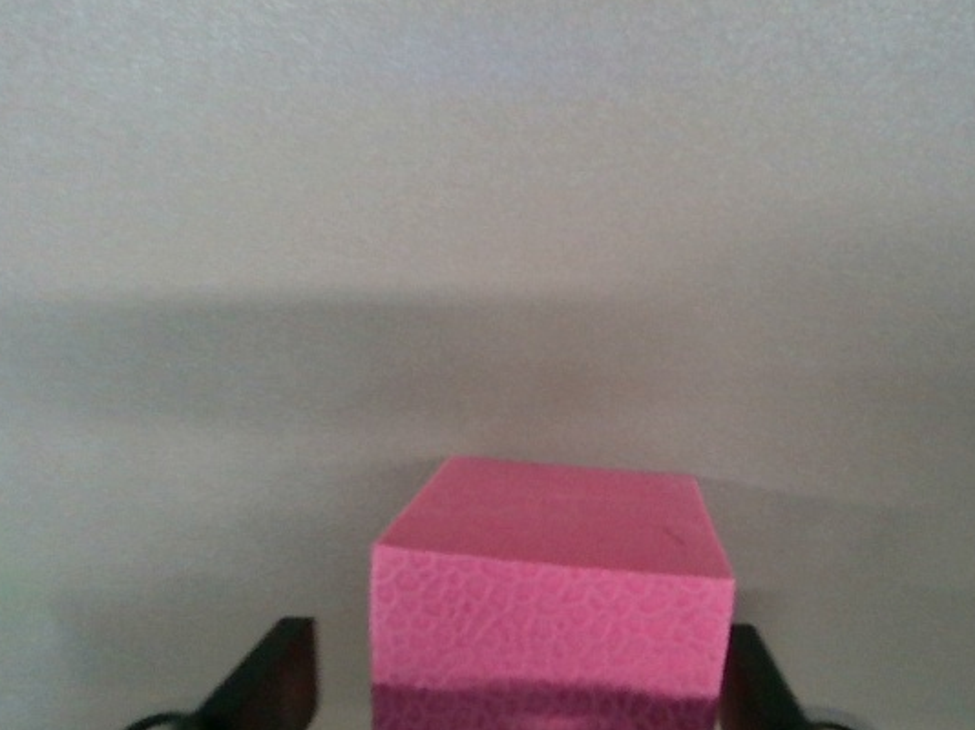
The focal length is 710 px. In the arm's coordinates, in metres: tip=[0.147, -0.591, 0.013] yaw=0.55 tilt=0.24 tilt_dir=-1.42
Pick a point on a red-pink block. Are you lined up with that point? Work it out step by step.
Red-pink block: pixel (550, 601)
Going straight down, the gripper lands at: (518, 662)
Error right in the image: about 0.013 m
Error up in the image: about 0.042 m
Image right, in the arm's axes = (cos(yaw), sin(yaw)) = (cos(0.55), sin(0.55)) = (0.853, 0.523)
Image up, in the arm's axes = (-sin(yaw), cos(yaw)) = (-0.523, 0.853)
Move = error right * image right + error up * image up = 0.013 * (0.853, 0.523) + 0.042 * (-0.523, 0.853) = (-0.011, 0.043) m
New position = tip + move = (0.147, -0.591) + (-0.011, 0.043) = (0.136, -0.548) m
Length of the move = sqrt((-0.011)^2 + 0.043^2) = 0.044 m
Lined up (within 0.02 m)? 0.044 >= 0.02, so no
